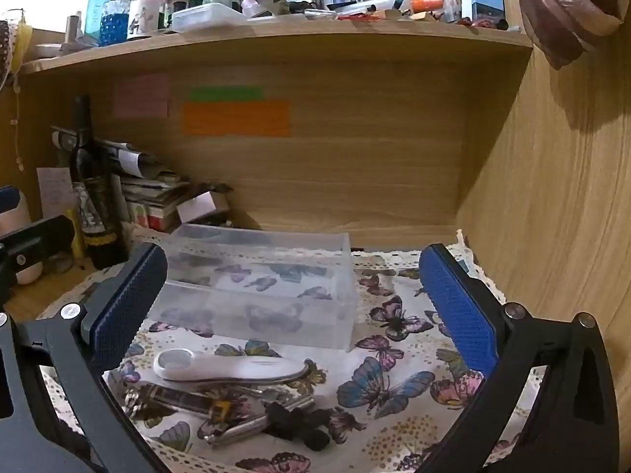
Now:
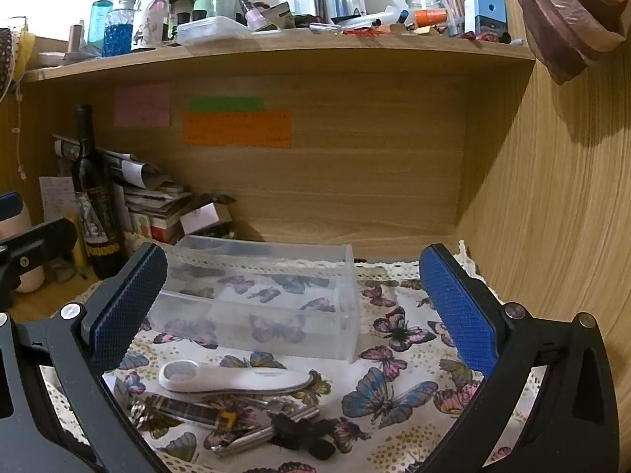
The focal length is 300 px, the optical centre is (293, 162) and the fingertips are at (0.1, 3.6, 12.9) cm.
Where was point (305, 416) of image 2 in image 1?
[300, 405]
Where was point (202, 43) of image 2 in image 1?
[197, 30]
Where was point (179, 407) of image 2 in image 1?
[173, 396]
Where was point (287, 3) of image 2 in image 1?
out of view
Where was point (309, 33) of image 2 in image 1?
[304, 19]
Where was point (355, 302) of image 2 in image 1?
[352, 291]
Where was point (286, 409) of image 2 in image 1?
[281, 398]
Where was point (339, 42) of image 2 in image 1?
[334, 27]
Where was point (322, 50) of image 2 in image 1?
[317, 35]
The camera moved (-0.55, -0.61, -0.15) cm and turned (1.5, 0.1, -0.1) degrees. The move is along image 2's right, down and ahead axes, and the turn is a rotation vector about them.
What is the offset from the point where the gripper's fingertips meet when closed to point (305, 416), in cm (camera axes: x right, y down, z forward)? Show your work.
In image 1: (300, 405)
Lens distortion: too large to triangulate
Depth ≈ 20.5 cm
Right of the camera ≈ 1.2 cm
Down from the camera ≈ 23.7 cm
From the fingertips = (right, down, depth) - fingertips = (1.2, 23.7, 20.5) - (0.1, 3.6, 12.9) = (1.1, 20.1, 7.6) cm
Between the fingers? no
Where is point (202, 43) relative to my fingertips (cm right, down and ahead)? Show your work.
In image 1: (197, 30)
Lens distortion: too large to triangulate
Depth ≈ 29.9 cm
Right of the camera ≈ -9.9 cm
Down from the camera ≈ -13.0 cm
From the fingertips = (right, down, depth) - fingertips = (-9.9, -13.0, 29.9) - (0.1, 3.6, 12.9) = (-10.0, -16.6, 17.0) cm
Between the fingers? no
